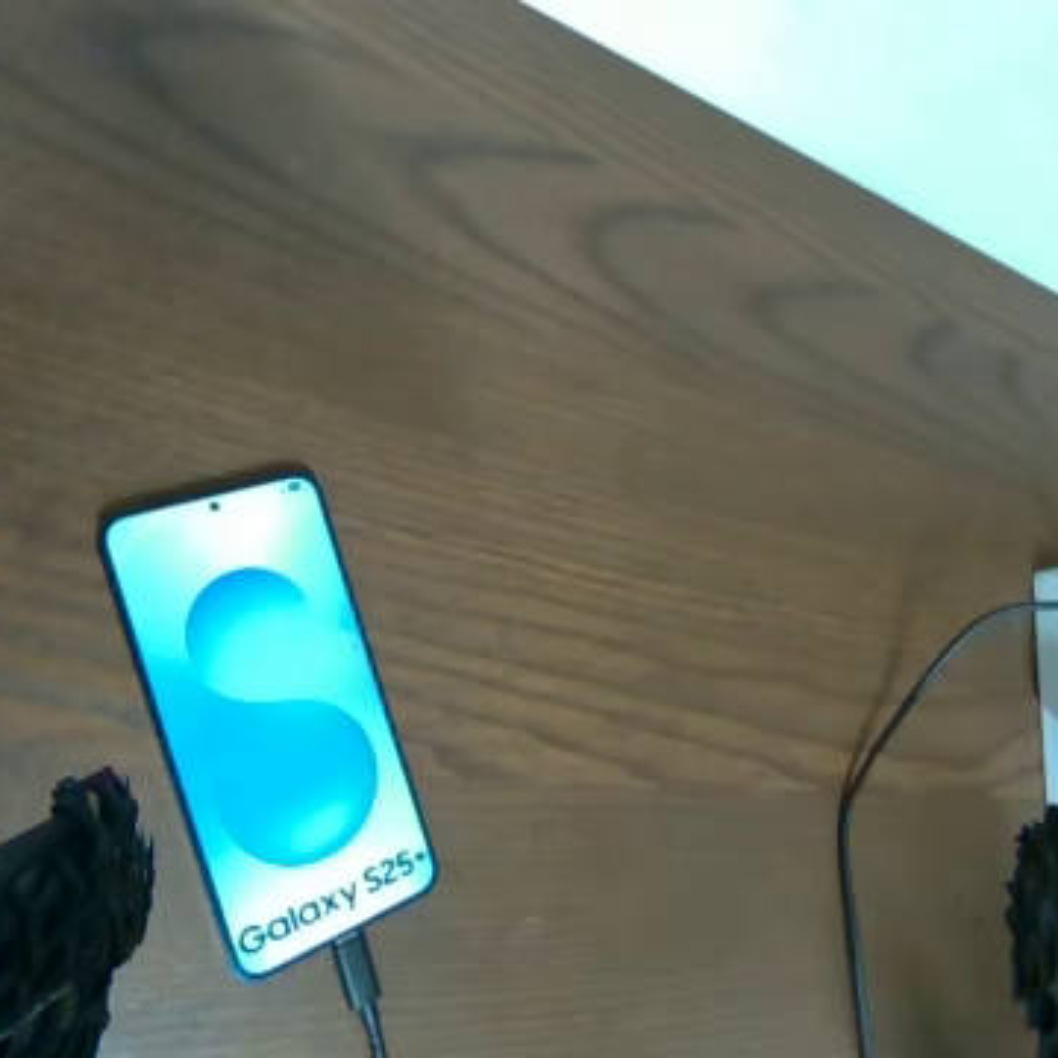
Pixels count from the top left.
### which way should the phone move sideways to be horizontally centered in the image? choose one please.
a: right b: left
a: right

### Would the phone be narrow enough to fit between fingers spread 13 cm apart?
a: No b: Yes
b: Yes

